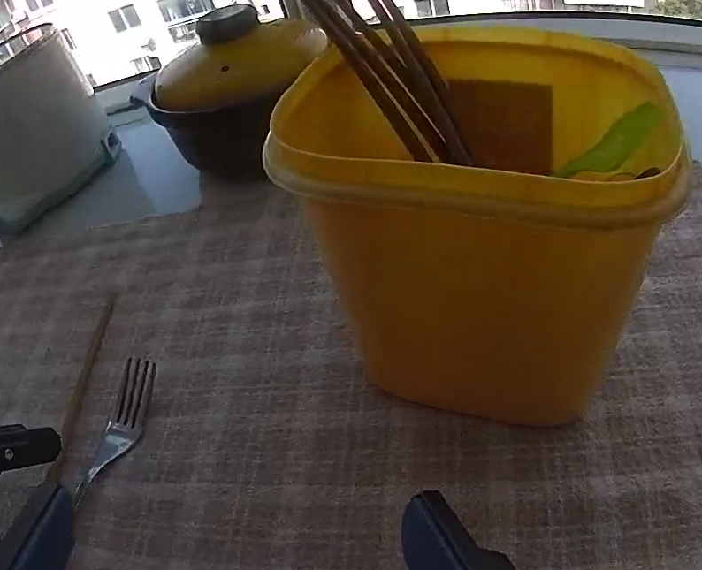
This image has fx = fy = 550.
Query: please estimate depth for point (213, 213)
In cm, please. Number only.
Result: 39.4
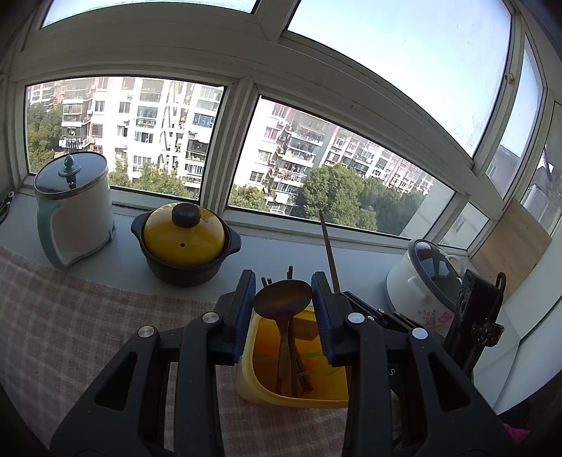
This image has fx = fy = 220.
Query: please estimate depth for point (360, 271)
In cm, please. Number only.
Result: 56.7
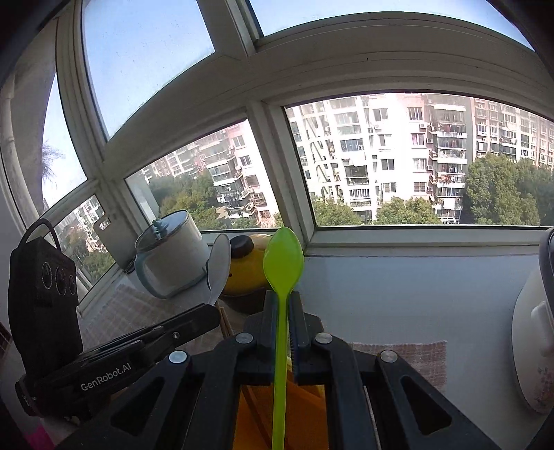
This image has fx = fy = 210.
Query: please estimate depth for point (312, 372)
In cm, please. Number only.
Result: 6.5
